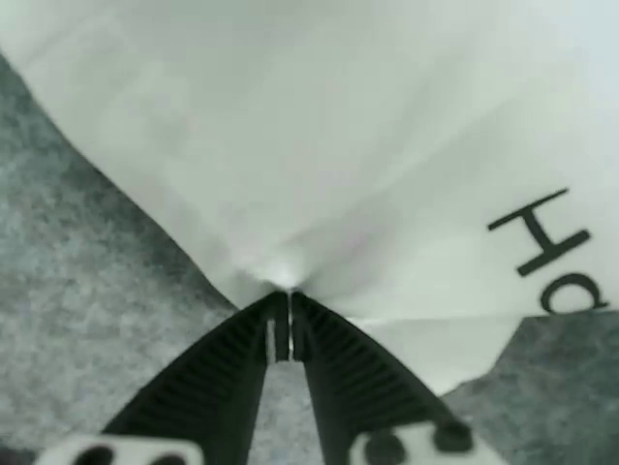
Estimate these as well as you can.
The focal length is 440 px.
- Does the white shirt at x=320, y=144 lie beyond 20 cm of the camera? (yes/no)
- no
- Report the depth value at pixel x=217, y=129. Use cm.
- 9.5 cm
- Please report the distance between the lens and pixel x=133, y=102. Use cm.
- 8.9 cm
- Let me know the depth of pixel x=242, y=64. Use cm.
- 8.9 cm
